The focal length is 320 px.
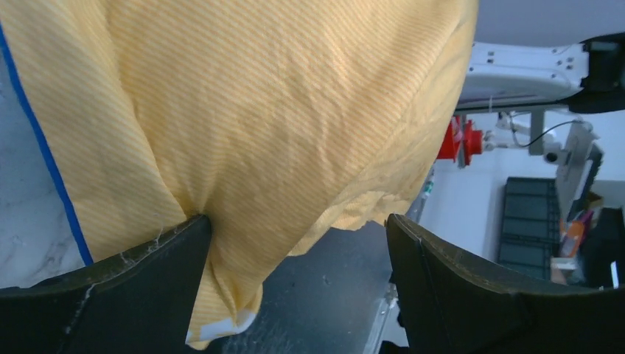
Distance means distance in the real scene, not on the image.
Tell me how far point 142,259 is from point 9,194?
0.169 meters

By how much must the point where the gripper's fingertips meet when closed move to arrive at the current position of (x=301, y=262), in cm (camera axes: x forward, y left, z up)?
(30.3, 1.3, -9.6)

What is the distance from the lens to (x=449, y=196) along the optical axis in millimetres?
2798

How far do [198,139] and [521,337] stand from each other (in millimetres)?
118

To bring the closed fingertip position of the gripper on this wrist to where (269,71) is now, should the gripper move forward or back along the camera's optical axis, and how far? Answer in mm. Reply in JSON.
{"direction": "back", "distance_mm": 20}

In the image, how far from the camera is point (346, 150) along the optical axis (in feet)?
0.468

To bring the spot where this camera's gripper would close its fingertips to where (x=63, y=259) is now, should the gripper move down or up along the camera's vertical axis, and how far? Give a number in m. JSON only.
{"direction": "down", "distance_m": 0.035}

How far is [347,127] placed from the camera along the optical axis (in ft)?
0.471

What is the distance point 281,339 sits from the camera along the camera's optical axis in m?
0.419

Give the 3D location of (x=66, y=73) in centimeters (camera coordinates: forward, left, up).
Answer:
(10.5, 8.3, 3.6)

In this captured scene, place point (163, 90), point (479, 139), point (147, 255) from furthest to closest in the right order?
point (479, 139) → point (163, 90) → point (147, 255)

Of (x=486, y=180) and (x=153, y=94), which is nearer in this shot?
(x=153, y=94)

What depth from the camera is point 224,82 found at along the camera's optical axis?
0.406ft

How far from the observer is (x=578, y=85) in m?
0.424

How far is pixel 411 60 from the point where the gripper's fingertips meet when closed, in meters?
0.094

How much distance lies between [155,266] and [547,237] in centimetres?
298.8

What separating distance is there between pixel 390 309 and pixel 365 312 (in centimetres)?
12.5

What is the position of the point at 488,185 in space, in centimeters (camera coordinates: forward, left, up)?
(274.5, -149.4, -4.1)

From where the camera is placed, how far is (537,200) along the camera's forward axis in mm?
2578

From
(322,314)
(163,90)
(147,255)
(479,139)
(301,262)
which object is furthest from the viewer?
(479,139)

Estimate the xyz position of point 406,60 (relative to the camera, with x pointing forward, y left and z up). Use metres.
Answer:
(0.153, -0.044, 0.058)

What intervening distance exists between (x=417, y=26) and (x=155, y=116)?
0.131 meters

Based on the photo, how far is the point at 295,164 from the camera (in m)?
0.139

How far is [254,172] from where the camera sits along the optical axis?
0.452ft

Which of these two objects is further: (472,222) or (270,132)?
(472,222)

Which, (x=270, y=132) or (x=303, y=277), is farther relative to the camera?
(x=303, y=277)

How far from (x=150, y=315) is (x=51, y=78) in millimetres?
84
